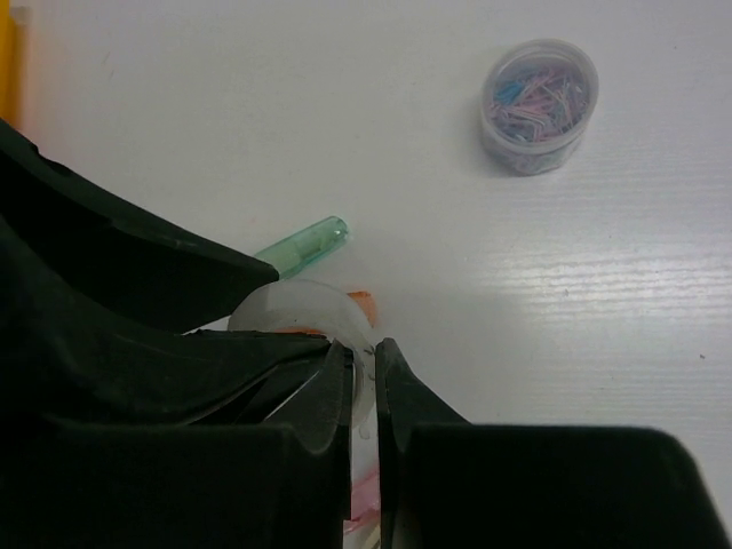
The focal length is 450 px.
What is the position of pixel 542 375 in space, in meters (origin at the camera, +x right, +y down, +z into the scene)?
(0.103, 0.059, 0.271)

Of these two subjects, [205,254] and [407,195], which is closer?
[205,254]

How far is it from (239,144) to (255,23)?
95 mm

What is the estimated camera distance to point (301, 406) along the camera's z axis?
0.289 feet

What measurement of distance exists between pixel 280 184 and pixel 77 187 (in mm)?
239

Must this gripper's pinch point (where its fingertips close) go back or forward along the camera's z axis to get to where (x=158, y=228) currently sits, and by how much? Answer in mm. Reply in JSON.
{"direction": "back", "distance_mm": 37}

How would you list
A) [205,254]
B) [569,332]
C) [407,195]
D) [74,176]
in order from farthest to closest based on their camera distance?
1. [407,195]
2. [569,332]
3. [205,254]
4. [74,176]

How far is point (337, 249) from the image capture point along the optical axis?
12.26 inches

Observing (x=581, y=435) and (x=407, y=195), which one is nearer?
(x=581, y=435)

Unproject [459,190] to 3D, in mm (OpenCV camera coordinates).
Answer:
(57, -56, 292)

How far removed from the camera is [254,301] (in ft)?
0.46

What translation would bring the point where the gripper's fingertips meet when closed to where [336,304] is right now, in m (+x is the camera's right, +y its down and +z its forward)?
(-0.009, -0.015, -0.011)

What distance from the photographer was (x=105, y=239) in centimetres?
9.6

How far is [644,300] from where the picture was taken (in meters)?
0.26

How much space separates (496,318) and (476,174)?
0.09 metres

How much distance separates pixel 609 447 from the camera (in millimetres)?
33

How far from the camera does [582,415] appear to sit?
26.4 cm

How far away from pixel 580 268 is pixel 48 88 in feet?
1.51

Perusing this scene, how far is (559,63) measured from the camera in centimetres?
23.5

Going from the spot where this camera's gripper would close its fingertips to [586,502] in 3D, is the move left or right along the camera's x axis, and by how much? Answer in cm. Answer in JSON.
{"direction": "right", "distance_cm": 1.7}

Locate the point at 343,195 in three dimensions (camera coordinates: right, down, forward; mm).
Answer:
(-19, -57, 313)

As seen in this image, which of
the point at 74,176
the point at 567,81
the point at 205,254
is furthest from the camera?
the point at 567,81

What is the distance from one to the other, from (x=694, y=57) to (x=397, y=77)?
0.582 feet

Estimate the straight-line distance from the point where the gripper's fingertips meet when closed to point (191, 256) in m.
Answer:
0.06

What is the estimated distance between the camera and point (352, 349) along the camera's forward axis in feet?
0.42

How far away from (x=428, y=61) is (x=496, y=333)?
18.7cm
